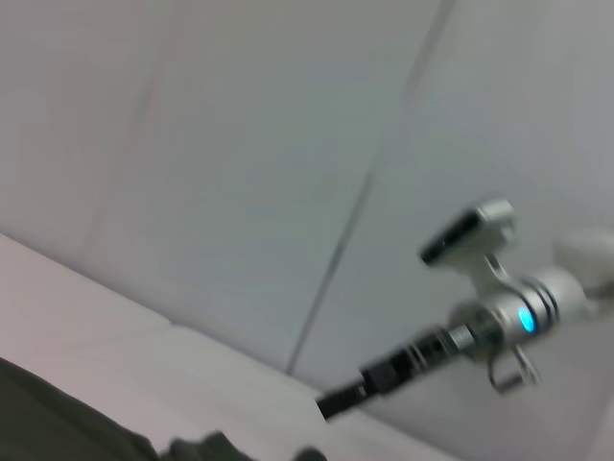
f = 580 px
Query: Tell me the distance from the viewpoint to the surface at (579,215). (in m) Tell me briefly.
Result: Measured from the camera, the surface at (579,215) is 0.740 m away.
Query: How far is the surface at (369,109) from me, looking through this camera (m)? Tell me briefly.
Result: The distance from the camera to the surface at (369,109) is 0.819 m.
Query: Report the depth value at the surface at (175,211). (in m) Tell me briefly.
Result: Seen from the camera, the surface at (175,211) lies at a depth of 0.894 m.
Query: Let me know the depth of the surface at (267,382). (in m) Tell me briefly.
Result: Relative to the camera, the surface at (267,382) sits at a depth of 0.759 m.
